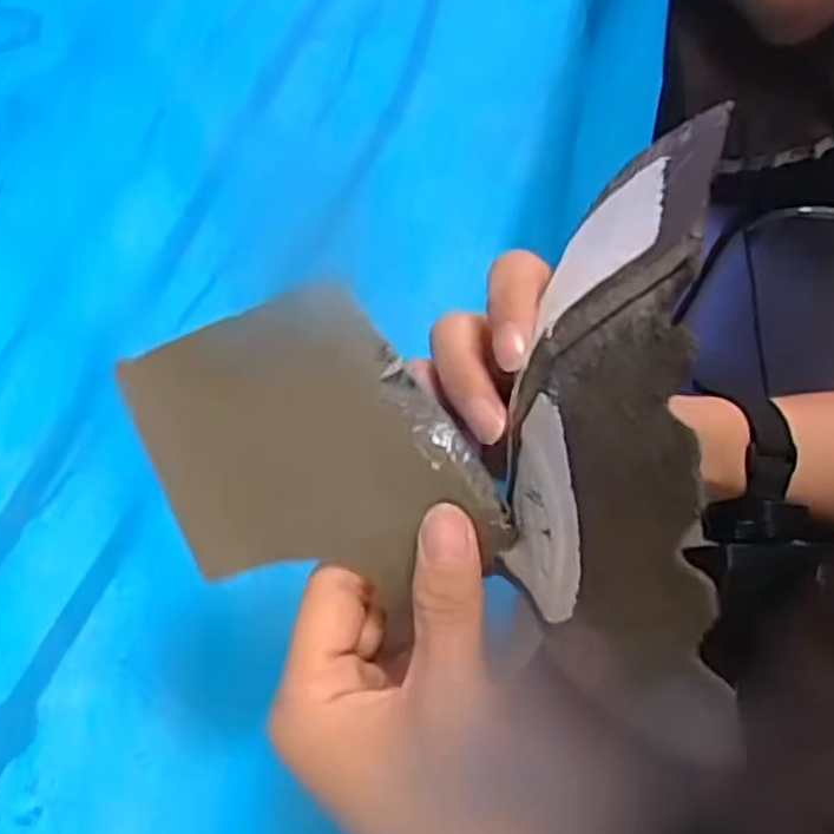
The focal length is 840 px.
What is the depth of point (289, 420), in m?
0.252
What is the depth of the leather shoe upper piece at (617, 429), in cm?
23.9
